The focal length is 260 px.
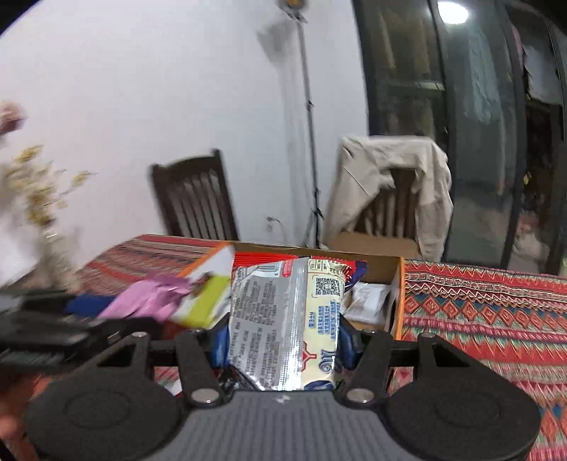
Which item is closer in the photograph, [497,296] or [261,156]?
[497,296]

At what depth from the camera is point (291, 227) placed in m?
2.010

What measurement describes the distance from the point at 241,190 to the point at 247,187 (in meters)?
0.057

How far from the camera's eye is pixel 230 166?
4.172ft

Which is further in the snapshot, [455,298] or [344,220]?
[344,220]

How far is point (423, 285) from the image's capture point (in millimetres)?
422

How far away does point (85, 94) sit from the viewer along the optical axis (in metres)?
0.524

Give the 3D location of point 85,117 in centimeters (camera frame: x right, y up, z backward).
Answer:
(-61.4, 42.7, -55.1)

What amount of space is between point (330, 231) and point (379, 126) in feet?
3.199

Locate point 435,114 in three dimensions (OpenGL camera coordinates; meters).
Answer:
(1.067, 1.000, -1.439)

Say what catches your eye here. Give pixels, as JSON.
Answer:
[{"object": "pink packet", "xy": [149, 294]}]

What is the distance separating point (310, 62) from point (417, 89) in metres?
0.776

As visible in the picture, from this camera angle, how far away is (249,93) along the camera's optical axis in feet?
4.287

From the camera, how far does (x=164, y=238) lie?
0.768 m

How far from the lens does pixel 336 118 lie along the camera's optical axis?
1.558 metres

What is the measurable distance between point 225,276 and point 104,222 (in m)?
0.567

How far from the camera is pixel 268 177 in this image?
1.633 m

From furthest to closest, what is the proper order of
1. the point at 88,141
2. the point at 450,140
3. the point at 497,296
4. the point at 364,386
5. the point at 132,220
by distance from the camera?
the point at 450,140
the point at 132,220
the point at 88,141
the point at 497,296
the point at 364,386
